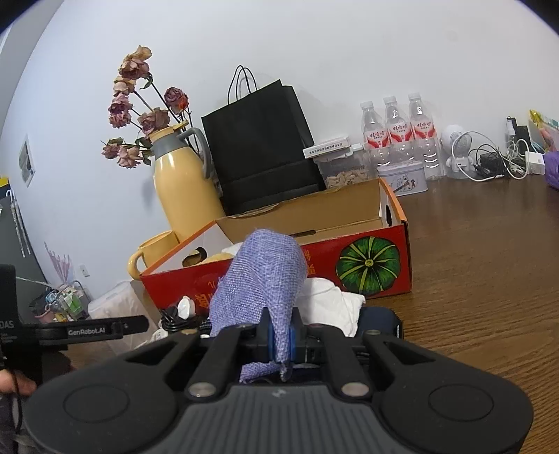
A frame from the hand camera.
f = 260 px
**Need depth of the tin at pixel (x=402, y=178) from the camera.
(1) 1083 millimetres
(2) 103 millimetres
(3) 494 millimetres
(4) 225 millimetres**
(3) 494 millimetres

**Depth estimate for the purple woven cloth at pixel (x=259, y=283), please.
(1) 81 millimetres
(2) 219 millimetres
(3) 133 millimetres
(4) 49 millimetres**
(3) 133 millimetres

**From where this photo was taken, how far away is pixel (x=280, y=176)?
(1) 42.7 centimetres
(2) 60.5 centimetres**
(2) 60.5 centimetres

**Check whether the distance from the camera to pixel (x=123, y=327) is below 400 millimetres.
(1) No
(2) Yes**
(2) Yes

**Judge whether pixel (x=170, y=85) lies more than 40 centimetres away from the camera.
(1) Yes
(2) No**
(1) Yes

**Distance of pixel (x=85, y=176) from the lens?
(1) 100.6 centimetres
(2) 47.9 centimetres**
(1) 100.6 centimetres

